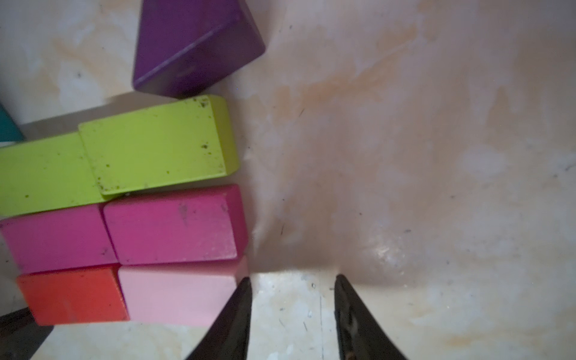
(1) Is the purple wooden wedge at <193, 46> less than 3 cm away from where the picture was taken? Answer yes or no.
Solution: No.
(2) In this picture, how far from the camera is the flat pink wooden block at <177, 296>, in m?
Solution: Roughly 0.097 m from the viewpoint.
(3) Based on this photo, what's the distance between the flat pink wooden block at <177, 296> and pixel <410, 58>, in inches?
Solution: I'd say 5.5 in.
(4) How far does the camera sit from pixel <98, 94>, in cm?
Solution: Close to 9.6 cm.
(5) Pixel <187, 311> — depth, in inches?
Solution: Roughly 3.9 in.
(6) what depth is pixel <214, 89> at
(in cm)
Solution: Looks like 8.9 cm.
